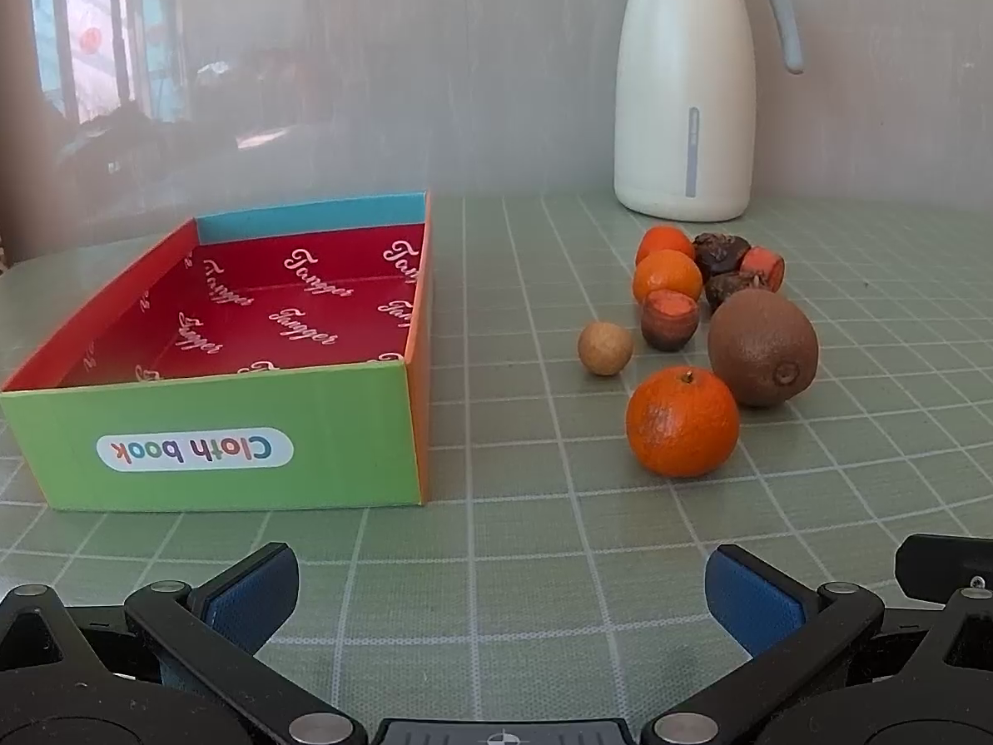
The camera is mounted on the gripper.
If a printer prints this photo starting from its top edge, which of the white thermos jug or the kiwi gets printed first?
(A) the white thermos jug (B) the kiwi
(A) the white thermos jug
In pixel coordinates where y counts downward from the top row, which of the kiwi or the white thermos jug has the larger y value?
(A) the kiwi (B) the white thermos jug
(A) the kiwi
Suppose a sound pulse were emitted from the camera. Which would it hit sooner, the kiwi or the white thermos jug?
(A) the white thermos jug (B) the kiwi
(B) the kiwi
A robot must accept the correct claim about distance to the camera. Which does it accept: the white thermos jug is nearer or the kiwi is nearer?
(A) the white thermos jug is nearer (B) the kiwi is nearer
(B) the kiwi is nearer
